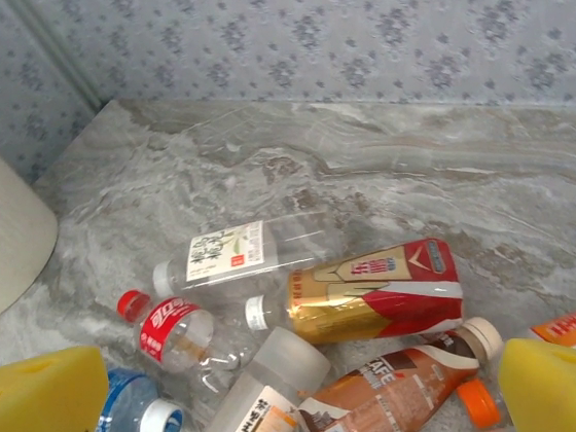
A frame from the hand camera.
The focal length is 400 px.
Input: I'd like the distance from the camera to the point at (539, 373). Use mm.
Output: 78 millimeters.
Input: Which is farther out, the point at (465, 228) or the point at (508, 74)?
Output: The point at (508, 74).
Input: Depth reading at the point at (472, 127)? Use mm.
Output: 480 millimeters.
